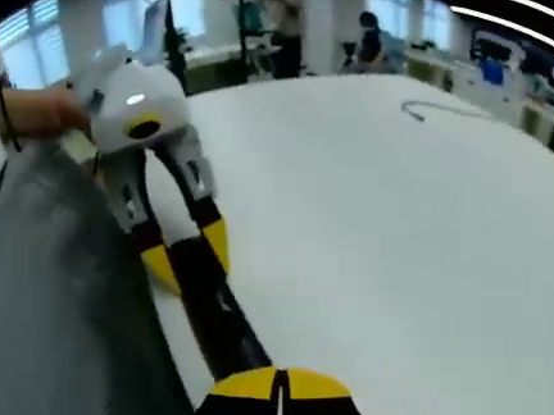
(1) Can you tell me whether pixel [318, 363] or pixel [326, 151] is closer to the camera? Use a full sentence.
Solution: Of pixel [318, 363] and pixel [326, 151], nearest the camera position is pixel [318, 363].
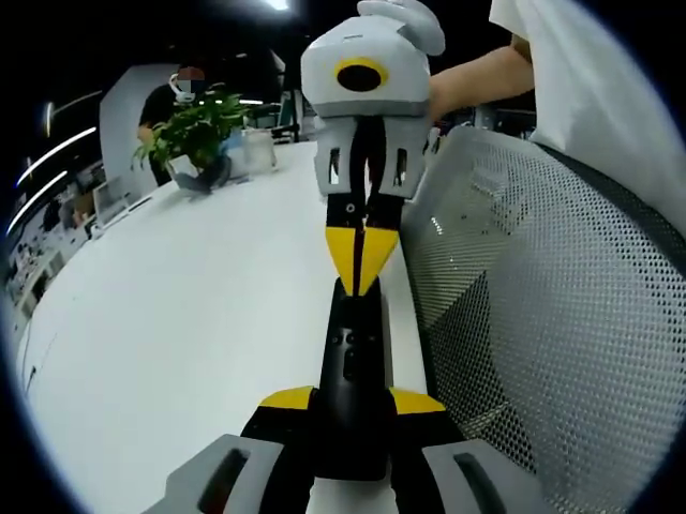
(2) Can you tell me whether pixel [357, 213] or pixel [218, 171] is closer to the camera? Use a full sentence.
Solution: Of pixel [357, 213] and pixel [218, 171], nearest the camera position is pixel [357, 213].
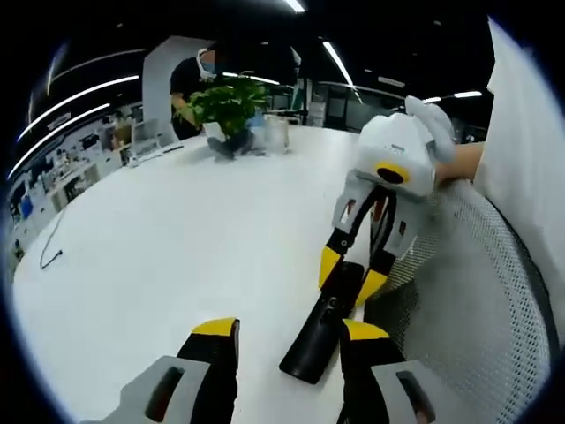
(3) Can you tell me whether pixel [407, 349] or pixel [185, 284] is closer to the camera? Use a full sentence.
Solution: Of pixel [407, 349] and pixel [185, 284], nearest the camera position is pixel [407, 349].
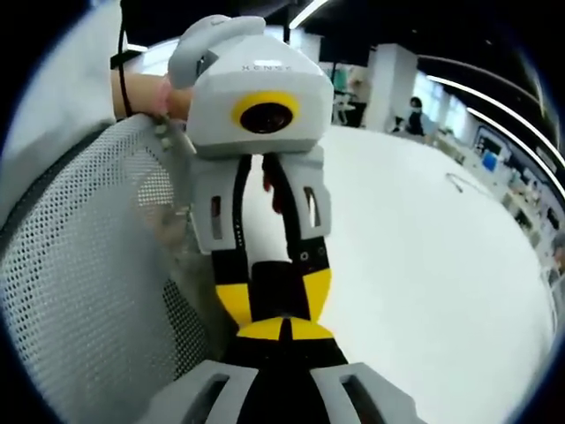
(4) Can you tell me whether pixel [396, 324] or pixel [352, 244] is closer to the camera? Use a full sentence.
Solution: Of pixel [396, 324] and pixel [352, 244], nearest the camera position is pixel [396, 324].
